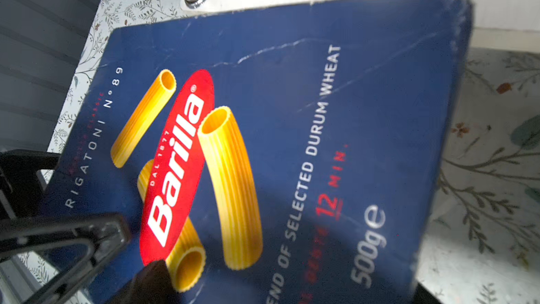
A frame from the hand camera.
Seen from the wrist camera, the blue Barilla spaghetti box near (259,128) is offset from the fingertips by 0.4 centimetres to the left.
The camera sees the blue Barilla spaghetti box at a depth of 8.8 centimetres.
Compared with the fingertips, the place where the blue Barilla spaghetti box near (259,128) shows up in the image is higher.
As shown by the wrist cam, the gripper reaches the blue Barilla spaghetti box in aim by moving up.
